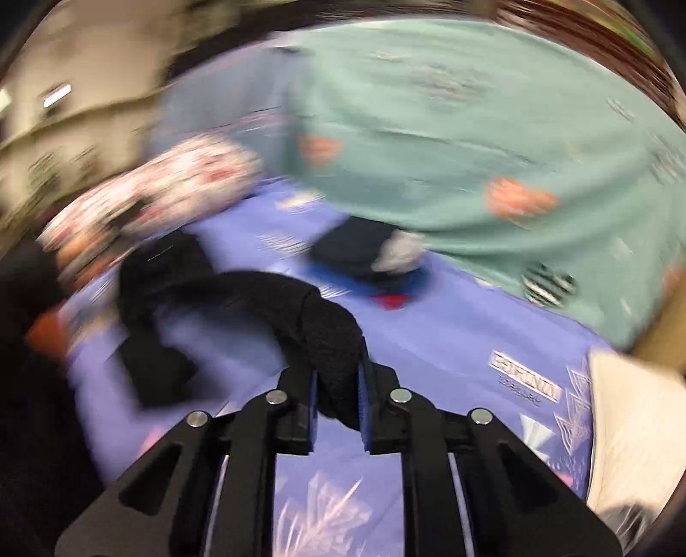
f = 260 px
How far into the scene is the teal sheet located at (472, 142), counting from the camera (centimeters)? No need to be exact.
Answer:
50 cm
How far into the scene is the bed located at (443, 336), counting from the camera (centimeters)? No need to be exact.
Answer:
46 cm
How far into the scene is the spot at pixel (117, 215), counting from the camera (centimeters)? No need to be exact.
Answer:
55 cm
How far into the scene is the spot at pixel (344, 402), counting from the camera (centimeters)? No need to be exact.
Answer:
10 cm
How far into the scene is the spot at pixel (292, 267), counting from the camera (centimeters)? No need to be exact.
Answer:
59 cm
